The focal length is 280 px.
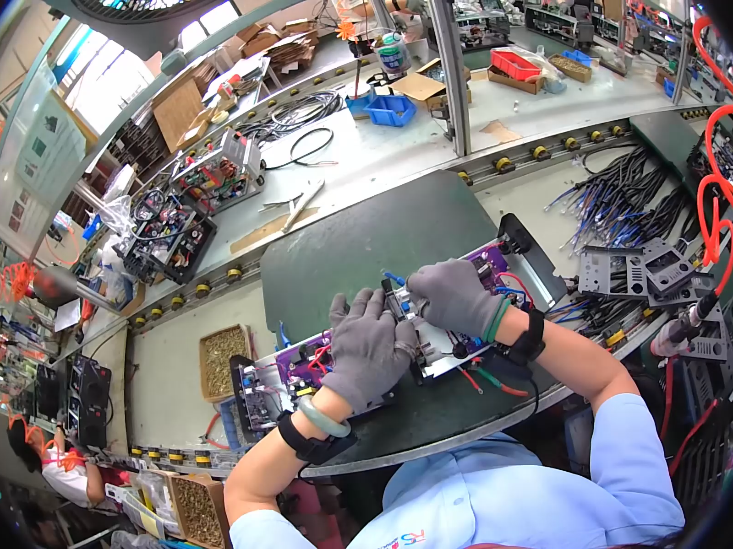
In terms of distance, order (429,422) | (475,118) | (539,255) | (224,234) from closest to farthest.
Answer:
1. (539,255)
2. (429,422)
3. (475,118)
4. (224,234)

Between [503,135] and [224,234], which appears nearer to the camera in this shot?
[503,135]

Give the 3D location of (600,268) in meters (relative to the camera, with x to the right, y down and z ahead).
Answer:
(0.574, -0.009, 0.508)

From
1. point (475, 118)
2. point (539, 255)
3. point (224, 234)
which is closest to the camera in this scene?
point (539, 255)

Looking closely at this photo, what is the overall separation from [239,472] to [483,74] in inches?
54.91

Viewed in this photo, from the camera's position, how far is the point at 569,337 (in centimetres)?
25.8

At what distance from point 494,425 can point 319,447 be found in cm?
32.4

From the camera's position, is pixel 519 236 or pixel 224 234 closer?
pixel 519 236

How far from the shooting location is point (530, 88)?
74.0cm

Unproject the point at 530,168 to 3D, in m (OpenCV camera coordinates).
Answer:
(0.491, -0.313, 0.689)

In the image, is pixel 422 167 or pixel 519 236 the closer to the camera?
pixel 519 236

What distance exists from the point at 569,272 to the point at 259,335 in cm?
85.0

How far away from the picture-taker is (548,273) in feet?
1.119

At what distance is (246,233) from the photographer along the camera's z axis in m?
0.833

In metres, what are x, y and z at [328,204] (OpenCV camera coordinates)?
(-0.107, -0.197, 0.770)

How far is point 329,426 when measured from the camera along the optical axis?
27.7cm

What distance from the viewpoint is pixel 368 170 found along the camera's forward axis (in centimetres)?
78.6

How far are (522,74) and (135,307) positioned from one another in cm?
180.2

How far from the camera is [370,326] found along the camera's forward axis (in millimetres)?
331

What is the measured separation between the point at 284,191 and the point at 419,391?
2.346 ft

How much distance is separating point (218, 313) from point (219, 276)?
0.125 m

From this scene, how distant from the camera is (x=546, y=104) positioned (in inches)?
28.55

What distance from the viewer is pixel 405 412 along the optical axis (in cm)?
47.5
